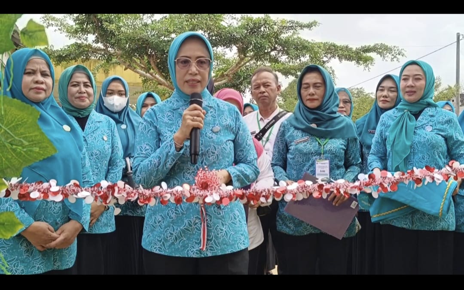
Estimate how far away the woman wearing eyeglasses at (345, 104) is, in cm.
485.5
